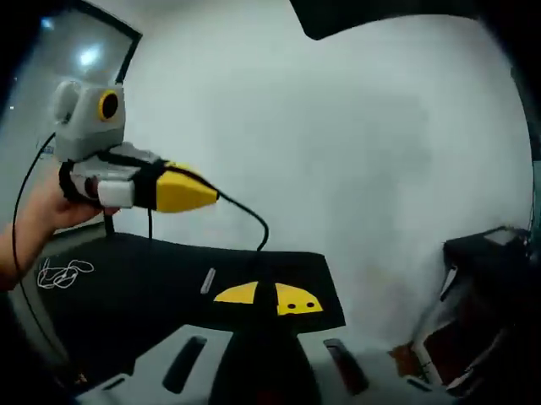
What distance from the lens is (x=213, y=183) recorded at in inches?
27.62

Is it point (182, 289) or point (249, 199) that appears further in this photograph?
point (249, 199)

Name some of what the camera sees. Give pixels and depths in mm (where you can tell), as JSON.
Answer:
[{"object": "black wire", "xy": [265, 227]}, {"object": "flat black mat", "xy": [127, 287], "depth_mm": 349}, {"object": "pale wall", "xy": [363, 152], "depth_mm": 601}, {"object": "thin white wire", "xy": [61, 272]}]

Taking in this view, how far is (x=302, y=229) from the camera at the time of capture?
67.4 centimetres

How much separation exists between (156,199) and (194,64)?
0.927 m

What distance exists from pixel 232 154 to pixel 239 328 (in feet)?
2.214

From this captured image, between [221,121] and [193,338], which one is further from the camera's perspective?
[221,121]

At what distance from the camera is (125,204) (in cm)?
10.4

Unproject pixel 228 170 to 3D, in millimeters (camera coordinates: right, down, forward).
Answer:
(-160, -121, 687)

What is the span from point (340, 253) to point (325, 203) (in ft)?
0.715

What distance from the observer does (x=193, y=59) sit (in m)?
0.650

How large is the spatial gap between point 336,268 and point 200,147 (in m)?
0.764

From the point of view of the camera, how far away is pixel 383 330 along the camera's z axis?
68.5 centimetres

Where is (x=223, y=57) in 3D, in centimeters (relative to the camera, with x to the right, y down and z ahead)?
(-21.8, -68.8, 63.0)

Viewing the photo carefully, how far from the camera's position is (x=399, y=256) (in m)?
0.623

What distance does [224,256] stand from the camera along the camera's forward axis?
0.640 metres

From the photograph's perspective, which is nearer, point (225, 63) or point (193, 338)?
point (193, 338)

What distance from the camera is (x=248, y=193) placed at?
686mm
